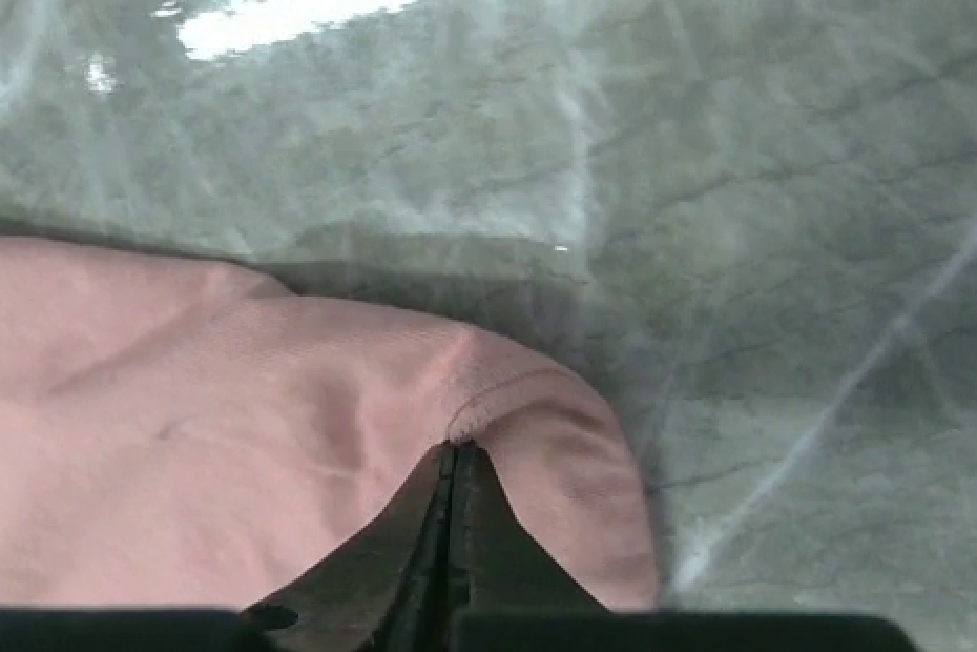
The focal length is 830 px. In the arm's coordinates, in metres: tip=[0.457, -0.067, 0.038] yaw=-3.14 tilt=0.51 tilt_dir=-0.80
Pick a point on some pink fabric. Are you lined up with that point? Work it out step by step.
Pink fabric: pixel (47, 423)
Spot straight below the gripper: (480, 431)
Offset right in the picture ≈ -0.122 m
Offset up in the picture ≈ -0.030 m
Picture right, in the arm's axes = (cos(yaw), sin(yaw)) = (cos(-3.14), sin(-3.14)) = (-1.000, -0.002)
Picture up, in the arm's axes = (-sin(yaw), cos(yaw)) = (0.002, -1.000)
Move = offset right × picture right + offset up × picture up = -0.122 × (-1.000, -0.002) + (-0.030) × (0.002, -1.000) = (0.122, 0.030) m
New position = tip + move = (0.457, -0.067) + (0.122, 0.030) = (0.579, -0.037) m
Distance to move = √(0.122² + 0.030²) = 0.126 m
Lined up (within 0.02 m)? 0.126 ≥ 0.02, so no
